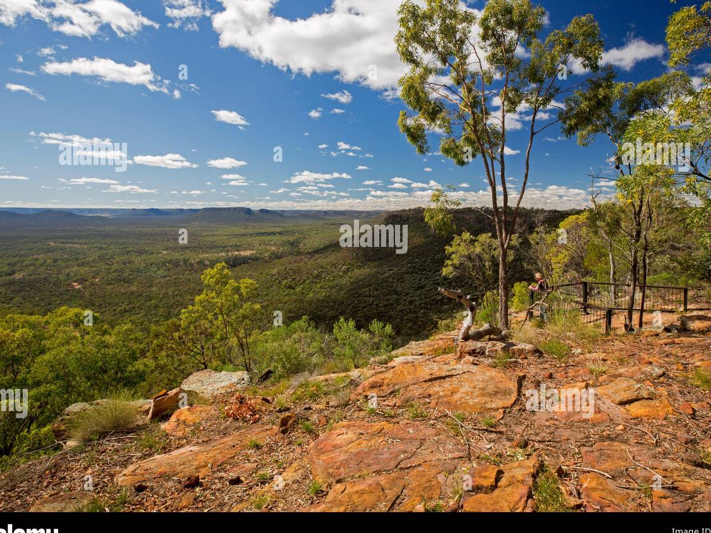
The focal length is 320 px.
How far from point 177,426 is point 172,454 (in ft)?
4.07

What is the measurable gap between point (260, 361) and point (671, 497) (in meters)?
16.6

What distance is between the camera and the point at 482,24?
852 cm

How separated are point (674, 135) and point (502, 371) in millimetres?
4612

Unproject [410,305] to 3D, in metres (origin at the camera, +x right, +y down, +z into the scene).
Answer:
(8.13, 5.71, 46.25)

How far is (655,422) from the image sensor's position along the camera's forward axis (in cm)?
382

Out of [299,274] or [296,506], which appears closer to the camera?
[296,506]

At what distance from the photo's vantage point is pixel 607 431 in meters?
3.78

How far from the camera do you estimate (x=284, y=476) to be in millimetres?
3834

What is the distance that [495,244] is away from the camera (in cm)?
2137

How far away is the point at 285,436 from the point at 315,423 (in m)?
0.48

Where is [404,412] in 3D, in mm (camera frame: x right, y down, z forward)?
(782, 2260, 4953)

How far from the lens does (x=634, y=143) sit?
5.71 m

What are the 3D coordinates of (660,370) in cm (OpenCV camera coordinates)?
(506, 172, 506)

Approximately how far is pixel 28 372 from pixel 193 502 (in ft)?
67.9

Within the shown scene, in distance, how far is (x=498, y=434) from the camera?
408cm

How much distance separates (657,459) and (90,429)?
7.89m

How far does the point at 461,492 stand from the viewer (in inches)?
116

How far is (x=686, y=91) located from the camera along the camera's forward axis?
7.43 meters
